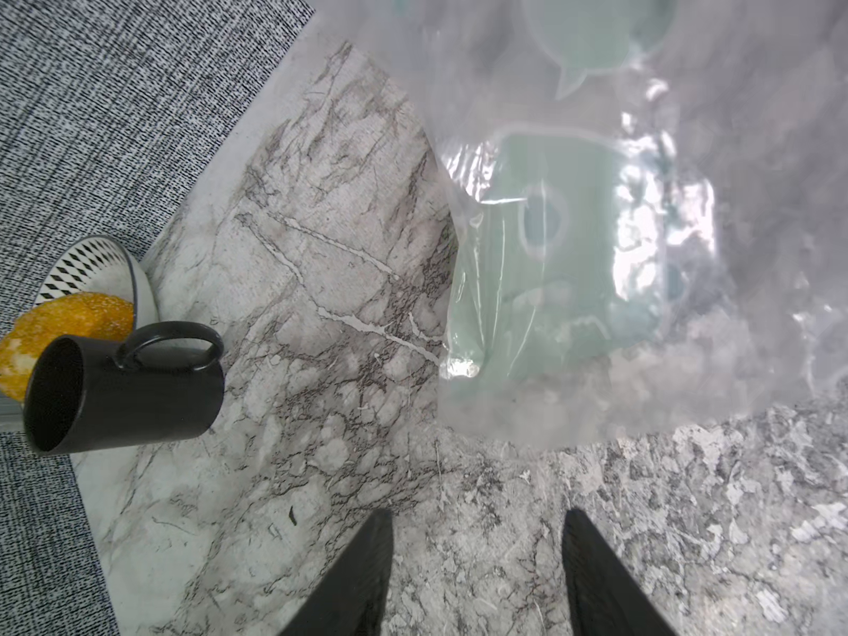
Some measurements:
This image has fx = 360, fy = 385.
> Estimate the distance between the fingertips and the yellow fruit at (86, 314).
roughly 16.2 in
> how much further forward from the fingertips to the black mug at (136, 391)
Estimated 6.2 in.
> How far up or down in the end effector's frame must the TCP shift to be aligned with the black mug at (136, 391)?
Move 3.0 in down.
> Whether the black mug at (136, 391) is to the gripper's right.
No
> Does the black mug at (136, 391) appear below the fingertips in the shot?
No.
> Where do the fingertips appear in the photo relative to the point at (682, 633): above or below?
The fingertips appear above the point at (682, 633) in the photo.
